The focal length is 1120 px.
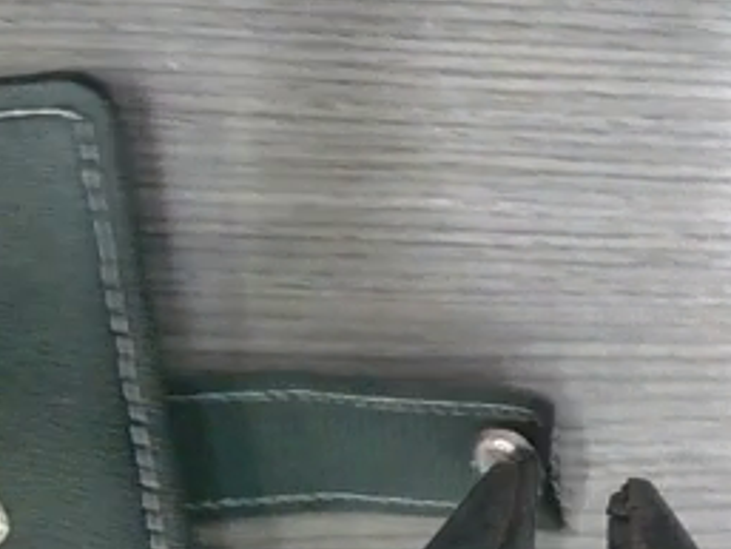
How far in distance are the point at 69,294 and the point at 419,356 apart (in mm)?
46

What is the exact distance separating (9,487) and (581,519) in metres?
0.08

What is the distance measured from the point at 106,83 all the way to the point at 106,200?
0.055 feet

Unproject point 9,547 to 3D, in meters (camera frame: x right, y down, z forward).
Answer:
(-0.046, 0.036, 0.156)

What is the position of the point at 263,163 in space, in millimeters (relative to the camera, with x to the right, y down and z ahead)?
(-13, -15, 157)

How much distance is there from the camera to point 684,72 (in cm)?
15.3

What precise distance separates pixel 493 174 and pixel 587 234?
0.02 m

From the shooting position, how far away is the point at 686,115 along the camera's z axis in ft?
0.50

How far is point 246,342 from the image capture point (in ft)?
0.53

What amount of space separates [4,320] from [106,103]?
3.0 cm

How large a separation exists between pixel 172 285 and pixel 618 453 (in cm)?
6.7

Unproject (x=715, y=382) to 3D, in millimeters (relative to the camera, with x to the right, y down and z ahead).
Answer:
(51, 16, 158)

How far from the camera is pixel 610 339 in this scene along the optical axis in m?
0.16

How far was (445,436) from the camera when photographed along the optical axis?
160mm

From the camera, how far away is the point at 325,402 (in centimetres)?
16.0

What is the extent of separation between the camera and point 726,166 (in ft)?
0.51

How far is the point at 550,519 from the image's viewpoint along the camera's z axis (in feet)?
0.53

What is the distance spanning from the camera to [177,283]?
0.525 ft
